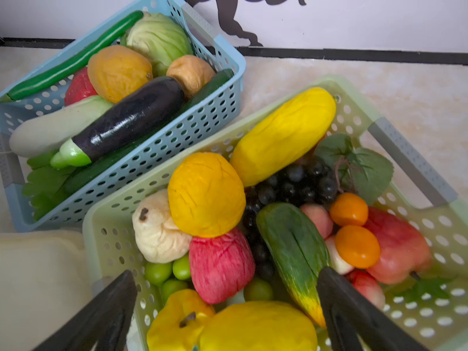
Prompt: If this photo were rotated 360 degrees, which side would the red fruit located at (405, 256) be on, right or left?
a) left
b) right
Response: b

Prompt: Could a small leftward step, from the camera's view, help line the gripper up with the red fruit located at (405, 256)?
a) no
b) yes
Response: a

